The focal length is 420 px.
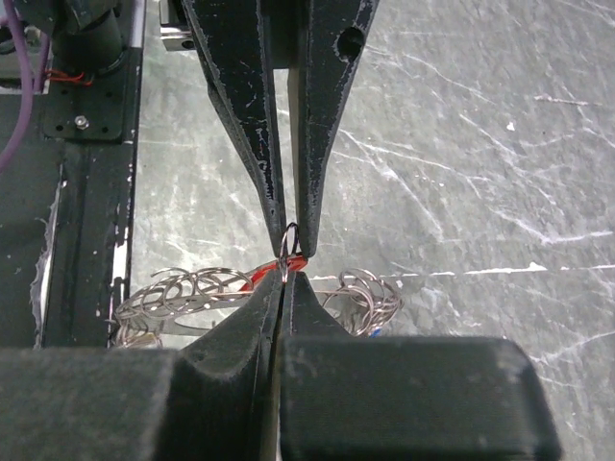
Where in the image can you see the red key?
(297, 262)

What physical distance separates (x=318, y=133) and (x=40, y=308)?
12.73 inches

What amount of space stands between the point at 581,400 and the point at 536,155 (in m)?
0.278

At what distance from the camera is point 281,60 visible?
0.129 meters

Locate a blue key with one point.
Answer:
(377, 332)

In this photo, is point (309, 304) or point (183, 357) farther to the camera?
point (309, 304)

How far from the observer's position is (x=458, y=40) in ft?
1.782

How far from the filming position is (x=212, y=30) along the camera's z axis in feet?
0.355

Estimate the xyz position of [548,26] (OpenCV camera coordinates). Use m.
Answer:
(0.342, -0.290, 0.588)

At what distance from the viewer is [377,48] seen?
510mm

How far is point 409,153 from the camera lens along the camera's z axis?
0.471 meters

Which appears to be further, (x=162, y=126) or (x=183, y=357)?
(x=162, y=126)

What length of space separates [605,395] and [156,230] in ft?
1.576

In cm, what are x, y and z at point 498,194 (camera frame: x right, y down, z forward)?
(21.9, -4.1, 47.8)

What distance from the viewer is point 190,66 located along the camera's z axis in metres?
0.450

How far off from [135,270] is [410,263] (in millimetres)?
266

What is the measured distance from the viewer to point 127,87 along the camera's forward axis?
42.0 cm

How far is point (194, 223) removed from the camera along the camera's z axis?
396mm

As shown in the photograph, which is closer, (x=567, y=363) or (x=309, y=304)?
(x=309, y=304)
